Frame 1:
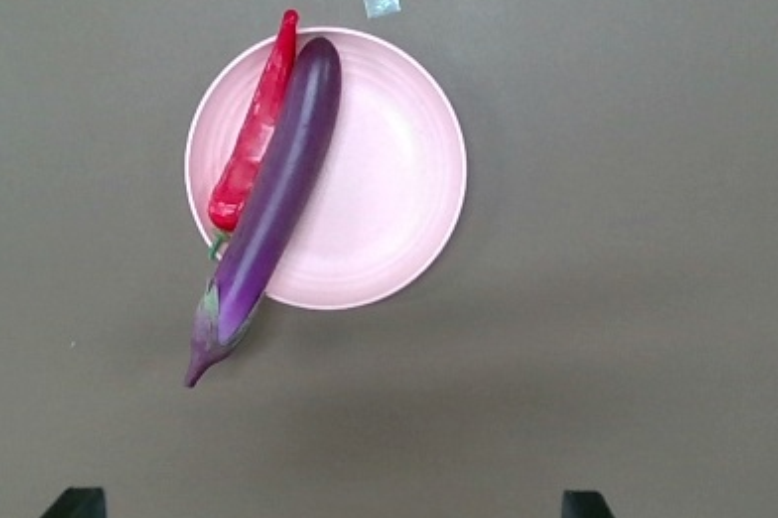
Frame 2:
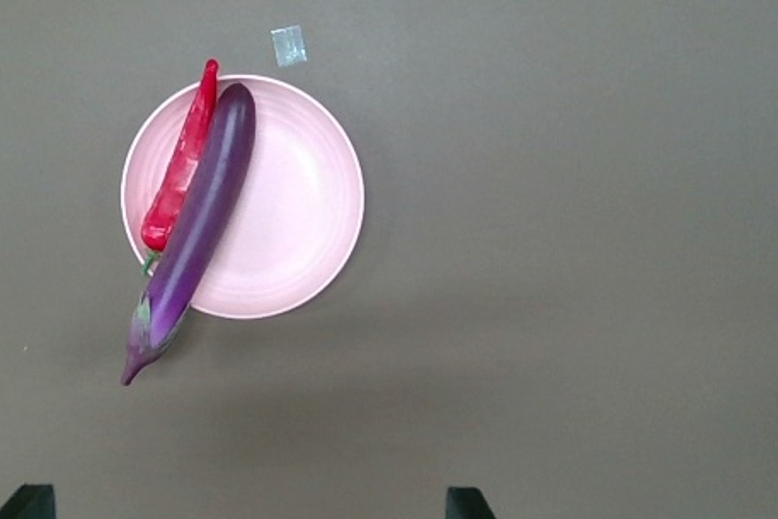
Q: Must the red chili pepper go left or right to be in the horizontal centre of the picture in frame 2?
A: right
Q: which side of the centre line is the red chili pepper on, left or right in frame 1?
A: left
